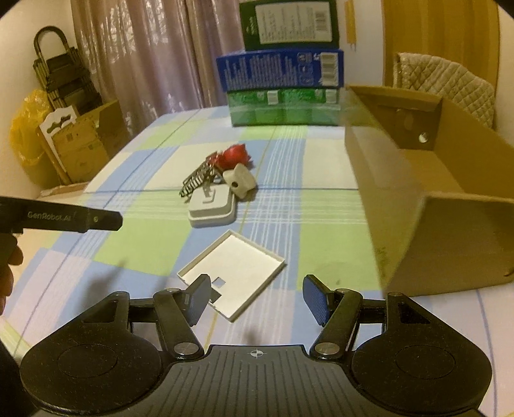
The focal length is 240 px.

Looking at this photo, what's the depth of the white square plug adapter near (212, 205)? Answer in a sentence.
The estimated depth of the white square plug adapter near (212, 205) from the camera is 316 mm.
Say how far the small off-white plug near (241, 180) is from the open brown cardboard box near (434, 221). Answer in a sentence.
A string stretched from the small off-white plug near (241, 180) to the open brown cardboard box near (434, 221) would measure 258 mm.
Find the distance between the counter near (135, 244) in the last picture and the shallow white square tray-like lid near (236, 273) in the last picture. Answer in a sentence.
A string stretched from the counter near (135, 244) in the last picture to the shallow white square tray-like lid near (236, 273) in the last picture would measure 166 mm.
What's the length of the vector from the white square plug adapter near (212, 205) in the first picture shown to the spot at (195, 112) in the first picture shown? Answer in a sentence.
The segment joining the white square plug adapter near (212, 205) in the first picture shown and the spot at (195, 112) in the first picture shown has a length of 558 mm.
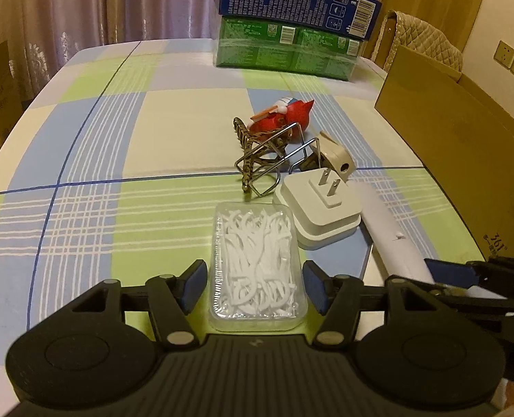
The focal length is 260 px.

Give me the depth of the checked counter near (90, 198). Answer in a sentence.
Relative to the camera, the checked counter near (90, 198) sits at a depth of 195 mm.
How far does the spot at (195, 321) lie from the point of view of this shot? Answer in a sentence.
Measured from the camera, the spot at (195, 321) is 146 mm away.
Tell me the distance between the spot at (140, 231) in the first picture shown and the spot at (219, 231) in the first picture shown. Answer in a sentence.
From the spot at (140, 231) in the first picture shown to the spot at (219, 231) in the first picture shown it is 130 mm.
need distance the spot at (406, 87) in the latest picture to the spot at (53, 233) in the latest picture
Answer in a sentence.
The vector from the spot at (406, 87) in the latest picture to the spot at (53, 233) in the latest picture has a length of 474 mm.
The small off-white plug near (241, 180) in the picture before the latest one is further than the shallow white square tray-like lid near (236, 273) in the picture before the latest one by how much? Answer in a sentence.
The camera's distance to the small off-white plug near (241, 180) in the picture before the latest one is greater than its distance to the shallow white square tray-like lid near (236, 273) in the picture before the latest one by 78 mm.
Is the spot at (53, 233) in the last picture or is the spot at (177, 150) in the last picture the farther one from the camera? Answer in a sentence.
Checking the spot at (53, 233) in the last picture against the spot at (177, 150) in the last picture, the farther from the camera turns out to be the spot at (177, 150) in the last picture.
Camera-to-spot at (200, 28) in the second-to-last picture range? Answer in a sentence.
The range from the camera to the spot at (200, 28) in the second-to-last picture is 1071 mm.
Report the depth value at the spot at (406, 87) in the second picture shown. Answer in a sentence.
Along the camera's viewing axis, the spot at (406, 87) in the second picture shown is 310 mm out.
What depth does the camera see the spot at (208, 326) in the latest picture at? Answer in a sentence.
The range from the camera to the spot at (208, 326) in the latest picture is 145 mm.
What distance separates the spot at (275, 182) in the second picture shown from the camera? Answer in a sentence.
Measured from the camera, the spot at (275, 182) in the second picture shown is 234 mm away.
